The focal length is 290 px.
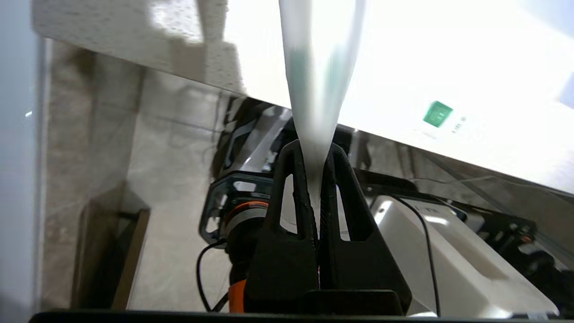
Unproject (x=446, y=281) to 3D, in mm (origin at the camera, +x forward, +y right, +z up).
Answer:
(428, 232, -171)

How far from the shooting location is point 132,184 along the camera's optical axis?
1.208m

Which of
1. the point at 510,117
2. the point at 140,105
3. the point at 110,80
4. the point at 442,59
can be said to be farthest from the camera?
the point at 140,105

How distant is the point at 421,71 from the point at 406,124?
2.60 inches

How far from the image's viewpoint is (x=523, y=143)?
456mm

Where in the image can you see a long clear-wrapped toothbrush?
(316, 89)

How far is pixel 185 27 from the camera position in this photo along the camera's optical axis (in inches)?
10.50

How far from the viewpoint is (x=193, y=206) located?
135.1 centimetres

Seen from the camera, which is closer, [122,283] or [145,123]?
[122,283]

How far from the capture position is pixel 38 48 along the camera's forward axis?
0.430m

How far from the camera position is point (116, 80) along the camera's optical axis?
2.163 feet

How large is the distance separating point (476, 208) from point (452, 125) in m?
0.350

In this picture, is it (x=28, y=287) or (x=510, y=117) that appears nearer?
(x=510, y=117)

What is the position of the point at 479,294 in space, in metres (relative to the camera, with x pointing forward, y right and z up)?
(0.388, 0.254, -0.173)

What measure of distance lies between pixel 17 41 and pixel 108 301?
86.8 cm

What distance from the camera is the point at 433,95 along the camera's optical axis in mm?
367

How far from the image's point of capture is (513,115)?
423 millimetres

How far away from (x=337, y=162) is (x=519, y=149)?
48.8cm
